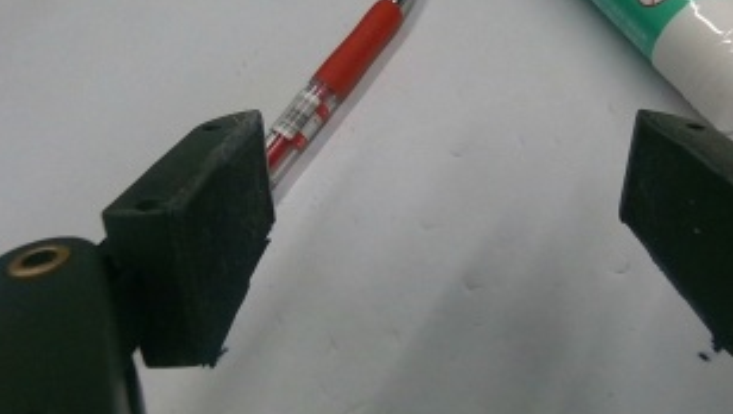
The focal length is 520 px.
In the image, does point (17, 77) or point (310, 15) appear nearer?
point (310, 15)

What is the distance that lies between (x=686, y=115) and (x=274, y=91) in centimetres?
13.4

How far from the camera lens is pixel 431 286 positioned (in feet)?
0.445

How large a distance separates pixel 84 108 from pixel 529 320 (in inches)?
7.69

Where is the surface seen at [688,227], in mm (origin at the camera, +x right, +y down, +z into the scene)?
(54, 4, 82)

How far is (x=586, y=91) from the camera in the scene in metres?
0.144

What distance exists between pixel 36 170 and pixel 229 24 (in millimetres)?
93

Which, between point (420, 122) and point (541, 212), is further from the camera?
point (420, 122)

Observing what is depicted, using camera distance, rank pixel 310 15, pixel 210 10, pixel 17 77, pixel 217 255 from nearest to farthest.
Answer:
pixel 217 255
pixel 310 15
pixel 210 10
pixel 17 77

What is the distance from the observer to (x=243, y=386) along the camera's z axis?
0.142 metres

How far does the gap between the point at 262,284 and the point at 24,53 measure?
0.631 ft

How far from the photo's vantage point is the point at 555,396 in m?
0.114

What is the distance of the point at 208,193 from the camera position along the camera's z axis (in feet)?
0.269

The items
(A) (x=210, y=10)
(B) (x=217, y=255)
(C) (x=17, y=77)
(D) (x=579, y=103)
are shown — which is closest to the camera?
(B) (x=217, y=255)

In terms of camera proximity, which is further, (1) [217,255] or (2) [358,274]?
(2) [358,274]

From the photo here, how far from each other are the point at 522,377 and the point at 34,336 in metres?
0.095

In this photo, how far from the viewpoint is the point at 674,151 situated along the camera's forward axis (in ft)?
0.273

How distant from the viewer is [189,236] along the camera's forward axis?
0.251ft

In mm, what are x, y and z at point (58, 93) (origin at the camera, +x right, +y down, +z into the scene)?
(-131, -49, 233)

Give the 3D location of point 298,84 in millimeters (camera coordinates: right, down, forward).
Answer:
(-24, -44, 186)

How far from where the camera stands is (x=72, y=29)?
254 mm

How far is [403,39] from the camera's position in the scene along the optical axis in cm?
17.9

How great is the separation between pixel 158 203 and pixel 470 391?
0.083 m
